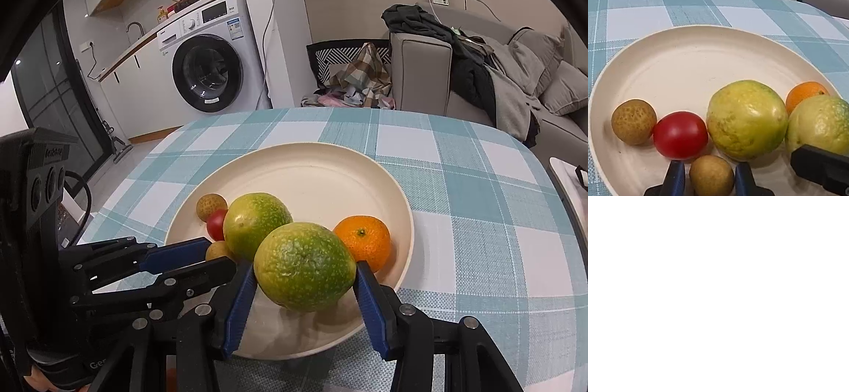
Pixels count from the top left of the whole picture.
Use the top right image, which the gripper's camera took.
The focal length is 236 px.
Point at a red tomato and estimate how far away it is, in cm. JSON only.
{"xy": [680, 135], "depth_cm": 15.2}
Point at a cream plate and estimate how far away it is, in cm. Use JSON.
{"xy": [679, 58], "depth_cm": 23.7}
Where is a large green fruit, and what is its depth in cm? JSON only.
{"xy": [826, 124], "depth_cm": 15.0}
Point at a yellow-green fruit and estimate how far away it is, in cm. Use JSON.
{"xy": [747, 120], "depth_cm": 14.7}
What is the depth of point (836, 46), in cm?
36.9
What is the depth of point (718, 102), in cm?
16.0
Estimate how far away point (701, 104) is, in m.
0.209
